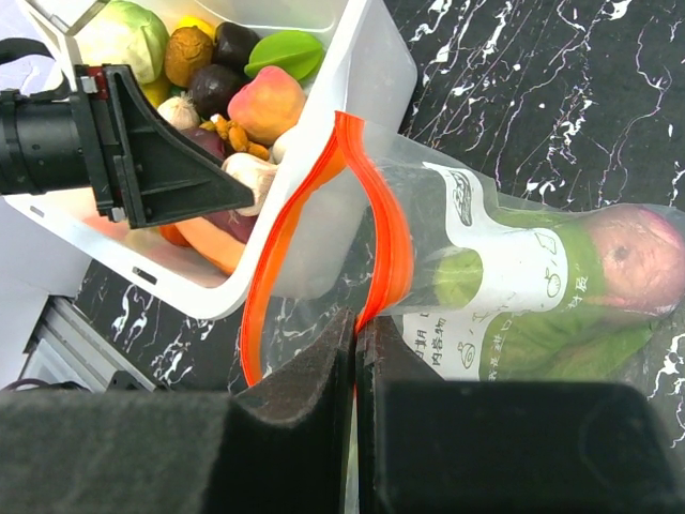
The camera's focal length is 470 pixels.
As for the point at x=333, y=326 and the point at x=212, y=69, the farther away is the point at x=212, y=69.
The depth of the point at x=209, y=67 is 535 mm.
Judging by eye, the point at x=426, y=181 is 176 mm from the camera.
The depth of the point at x=341, y=138 is 184 mm.
Comparing how far the point at x=200, y=248 and the point at x=0, y=244 are from the camera, the nearer is the point at x=200, y=248.
